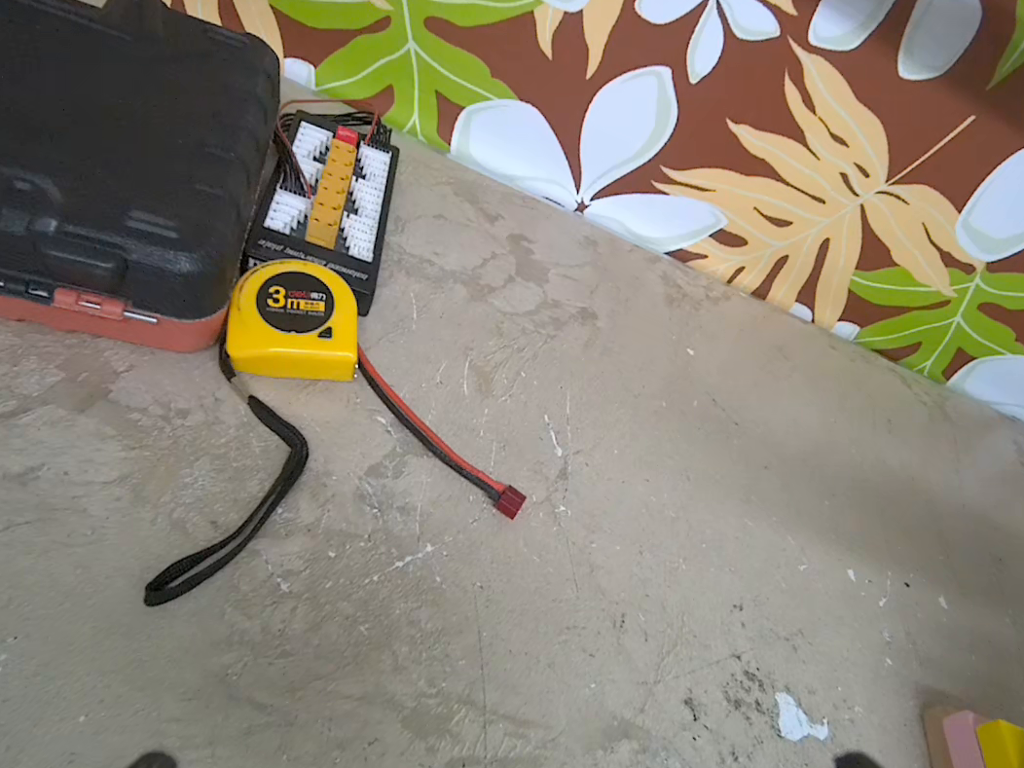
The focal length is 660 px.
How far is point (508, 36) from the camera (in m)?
0.462
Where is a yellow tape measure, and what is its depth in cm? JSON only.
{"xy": [296, 306], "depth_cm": 30.6}
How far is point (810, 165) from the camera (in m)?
0.499
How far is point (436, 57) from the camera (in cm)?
47.7
